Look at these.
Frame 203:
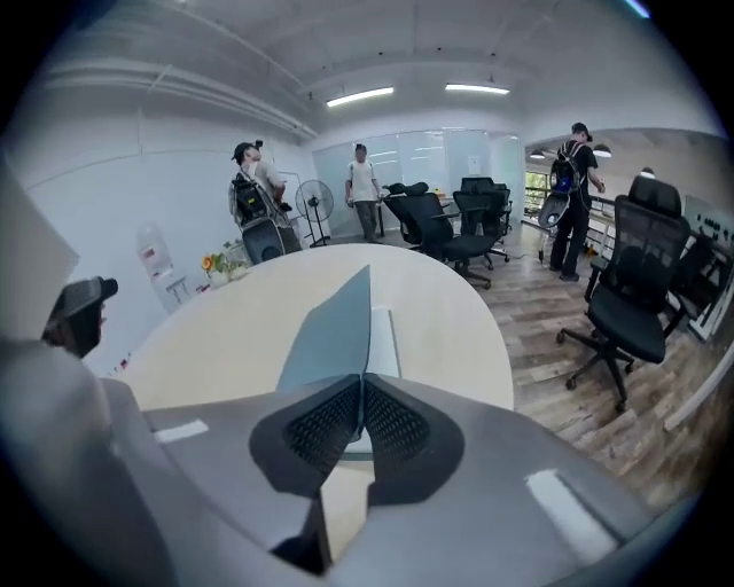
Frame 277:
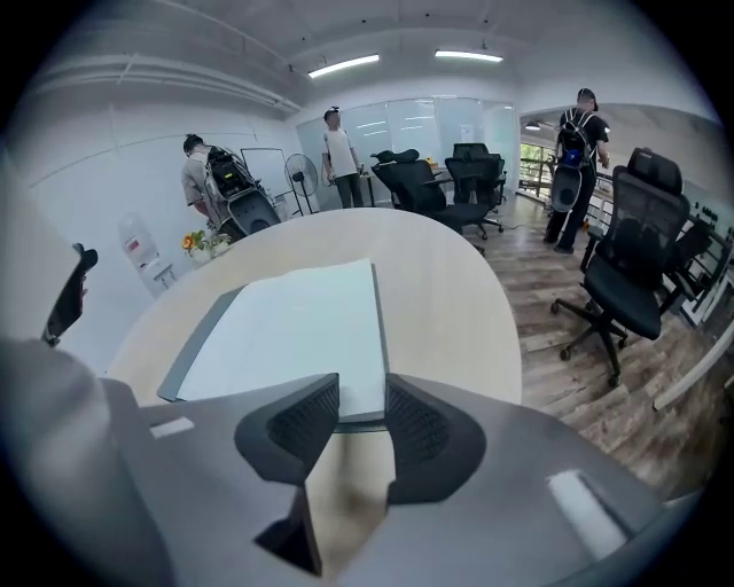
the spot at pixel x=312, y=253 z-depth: 0.3 m
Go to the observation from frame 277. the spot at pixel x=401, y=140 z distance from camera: 3.1 m
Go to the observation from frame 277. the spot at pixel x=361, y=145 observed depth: 3.2 m
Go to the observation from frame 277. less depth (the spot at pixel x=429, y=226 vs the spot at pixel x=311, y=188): the spot at pixel x=429, y=226
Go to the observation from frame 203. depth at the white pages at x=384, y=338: 0.2 m
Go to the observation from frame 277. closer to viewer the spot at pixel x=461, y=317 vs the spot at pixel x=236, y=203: the spot at pixel x=461, y=317
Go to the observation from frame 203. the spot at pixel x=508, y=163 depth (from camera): 2.9 m
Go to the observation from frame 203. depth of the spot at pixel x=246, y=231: 1.2 m
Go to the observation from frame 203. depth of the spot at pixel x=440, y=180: 3.5 m
